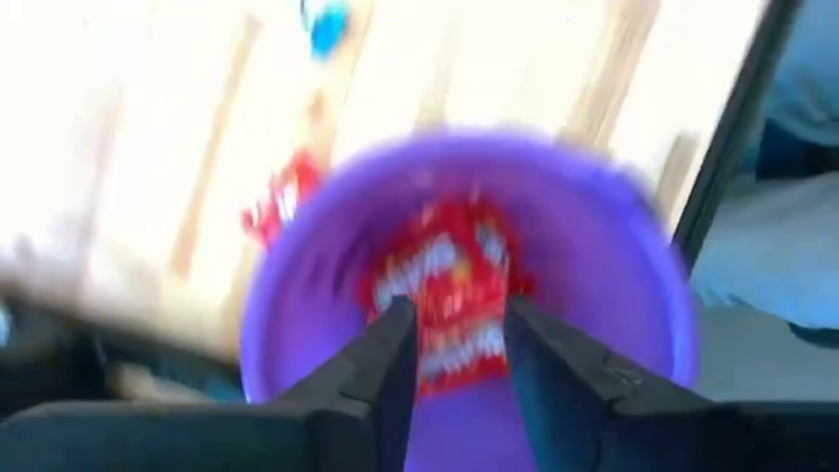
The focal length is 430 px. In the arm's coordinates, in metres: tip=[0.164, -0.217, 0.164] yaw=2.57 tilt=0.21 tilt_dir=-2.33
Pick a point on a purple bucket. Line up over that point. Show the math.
Purple bucket: at (598, 260)
Spot straight below the gripper: (434, 244)
Offset right in the image: about 0.070 m
Offset up in the image: about -0.001 m
Image right, in the arm's axes = (cos(yaw), sin(yaw)) = (cos(2.57), sin(2.57)) = (-0.841, 0.541)
Image up, in the arm's axes = (-sin(yaw), cos(yaw)) = (-0.541, -0.841)
Move = offset right * image right + offset up * image up = 0.070 * (-0.841, 0.541) + (-0.001) * (-0.541, -0.841) = (-0.058, 0.039) m
Goal = tip + move = (0.164, -0.217) + (-0.058, 0.039) = (0.106, -0.178) m
Length of the move = sqrt((-0.058)^2 + 0.039^2) = 0.070 m
Lined up before moving (within 0.02 m)? 0.070 >= 0.02, so no
